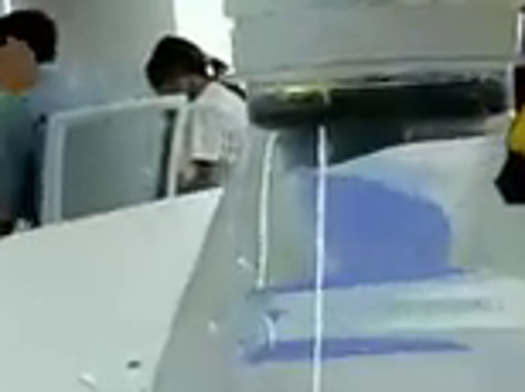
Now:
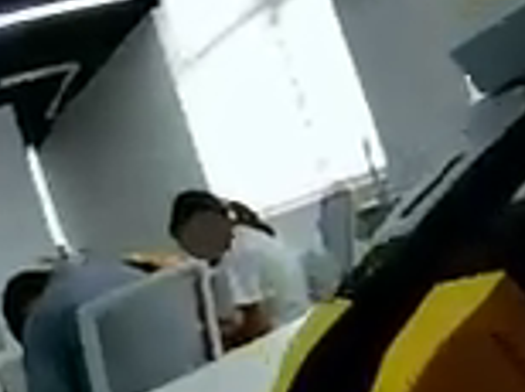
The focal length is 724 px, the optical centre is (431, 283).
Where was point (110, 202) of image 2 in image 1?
[80, 35]
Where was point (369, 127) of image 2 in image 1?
hidden
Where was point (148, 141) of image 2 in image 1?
out of view
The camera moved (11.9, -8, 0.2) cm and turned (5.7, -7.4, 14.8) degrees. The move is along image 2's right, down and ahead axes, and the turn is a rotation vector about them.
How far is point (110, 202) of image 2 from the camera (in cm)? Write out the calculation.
In image 1: (80, 35)
Lens distortion: too large to triangulate
Depth ≈ 552.5 cm
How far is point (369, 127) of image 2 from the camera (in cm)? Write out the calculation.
In image 1: hidden, so can't triangulate
Depth ≈ 352.2 cm
